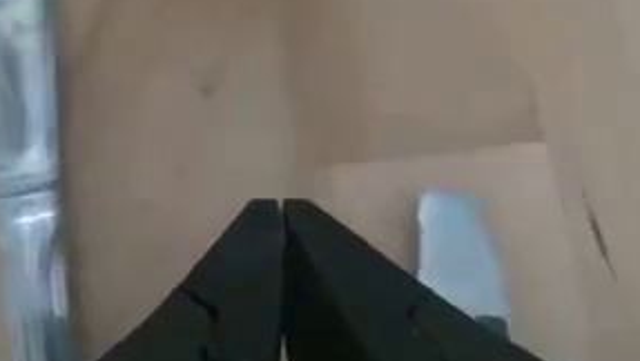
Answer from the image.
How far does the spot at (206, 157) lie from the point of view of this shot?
~135 mm
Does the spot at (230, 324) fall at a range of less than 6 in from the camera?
yes
